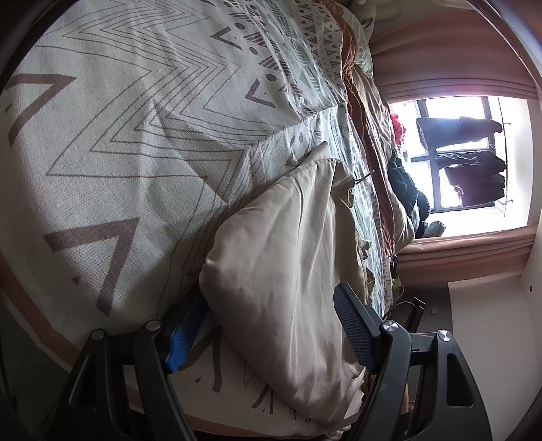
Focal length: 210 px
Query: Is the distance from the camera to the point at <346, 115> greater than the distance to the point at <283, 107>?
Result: Yes
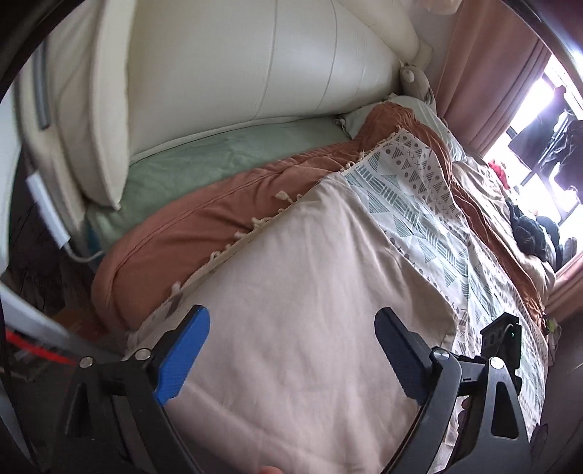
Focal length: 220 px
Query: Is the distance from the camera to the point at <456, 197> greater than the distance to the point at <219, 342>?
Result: Yes
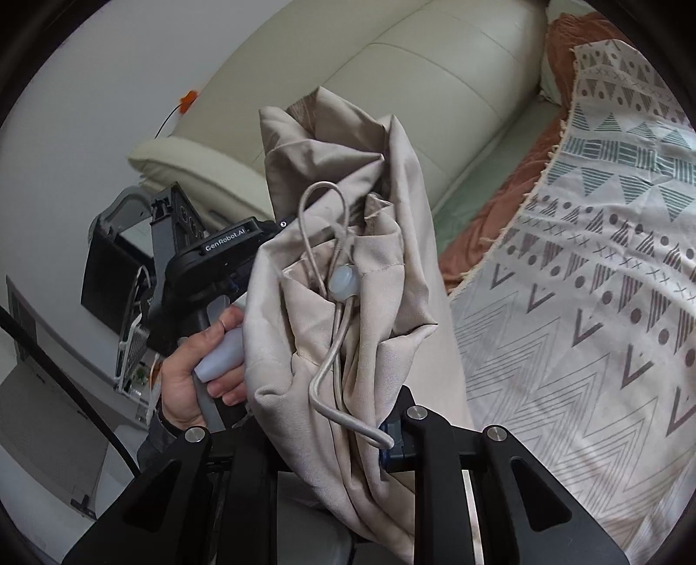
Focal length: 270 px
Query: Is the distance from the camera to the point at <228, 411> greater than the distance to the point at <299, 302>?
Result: Yes
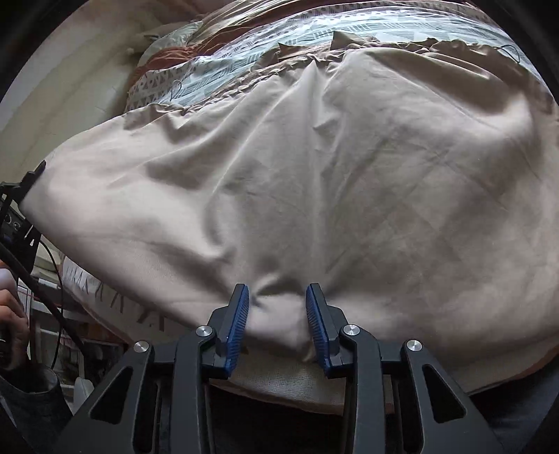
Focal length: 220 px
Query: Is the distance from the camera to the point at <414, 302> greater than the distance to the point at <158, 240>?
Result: No
